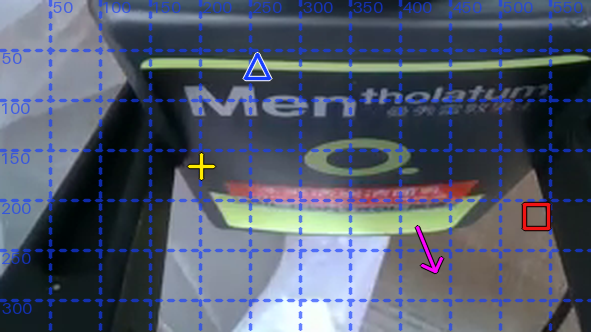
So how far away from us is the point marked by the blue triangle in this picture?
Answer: about 0.080 meters
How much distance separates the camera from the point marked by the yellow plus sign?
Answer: about 0.112 meters
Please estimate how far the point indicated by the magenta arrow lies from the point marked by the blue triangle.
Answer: about 0.204 meters
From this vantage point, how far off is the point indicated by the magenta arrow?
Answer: about 0.267 meters
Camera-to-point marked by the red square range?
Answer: about 0.269 meters
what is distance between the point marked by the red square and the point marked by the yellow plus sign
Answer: about 0.195 meters
